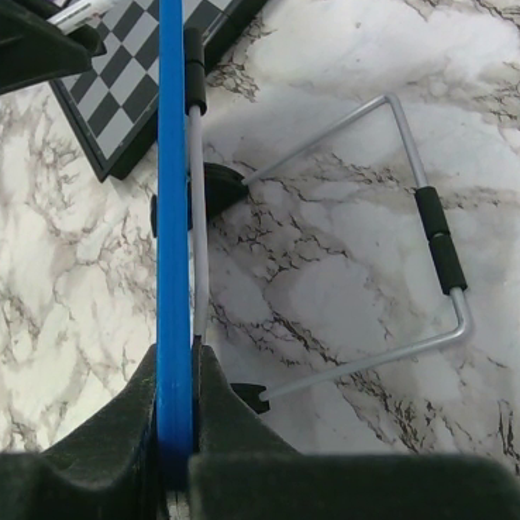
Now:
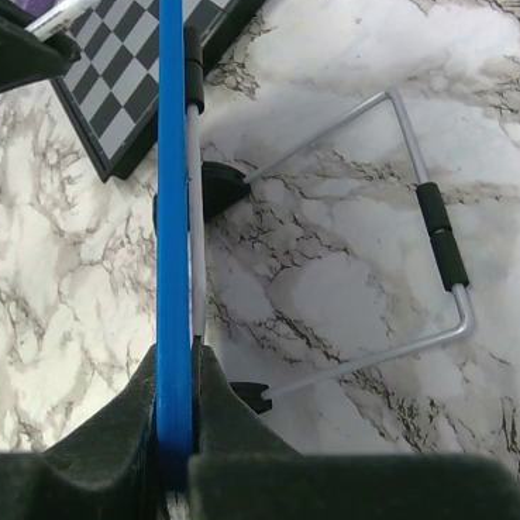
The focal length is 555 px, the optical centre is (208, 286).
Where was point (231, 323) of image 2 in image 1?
[229, 324]
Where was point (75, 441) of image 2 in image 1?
on the gripper
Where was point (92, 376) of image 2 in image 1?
[87, 376]
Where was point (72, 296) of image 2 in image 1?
[68, 296]
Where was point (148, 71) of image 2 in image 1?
[147, 71]
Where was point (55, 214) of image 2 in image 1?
[51, 214]
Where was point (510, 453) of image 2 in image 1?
[507, 456]
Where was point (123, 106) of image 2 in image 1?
[121, 106]
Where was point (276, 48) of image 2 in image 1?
[276, 51]
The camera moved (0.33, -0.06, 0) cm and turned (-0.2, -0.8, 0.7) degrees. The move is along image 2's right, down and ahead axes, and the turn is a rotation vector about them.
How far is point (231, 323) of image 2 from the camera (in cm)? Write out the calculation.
Same point in image 1: (229, 324)
Lens distortion: small
Without the rotation = (229, 324) rotated by (0.2, 0.8, -0.7) degrees = (237, 322)
Disparity in x = 237 - 231 = 6 px, too small to triangulate
Estimated depth ≈ 32.9 cm
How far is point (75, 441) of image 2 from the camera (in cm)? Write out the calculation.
Same point in image 1: it moves with the camera, so can't triangulate
Estimated depth ≈ 8.5 cm
